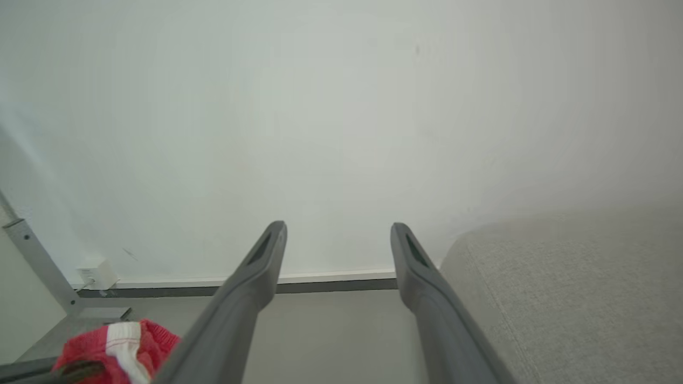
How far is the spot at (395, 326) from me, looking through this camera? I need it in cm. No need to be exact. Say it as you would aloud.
Sixty-three centimetres.
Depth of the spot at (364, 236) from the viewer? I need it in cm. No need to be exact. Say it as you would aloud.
Sixty-nine centimetres.
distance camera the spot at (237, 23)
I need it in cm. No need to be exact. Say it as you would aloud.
Fifty-three centimetres.
